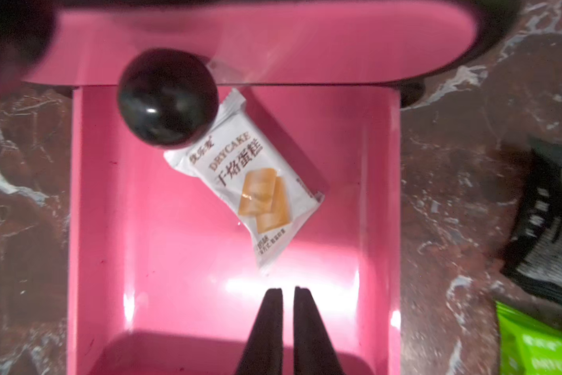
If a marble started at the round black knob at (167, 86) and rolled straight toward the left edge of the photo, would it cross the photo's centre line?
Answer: No.
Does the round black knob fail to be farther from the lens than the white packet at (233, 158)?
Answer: Yes.
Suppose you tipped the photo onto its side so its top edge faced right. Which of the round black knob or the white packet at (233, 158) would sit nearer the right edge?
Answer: The round black knob.
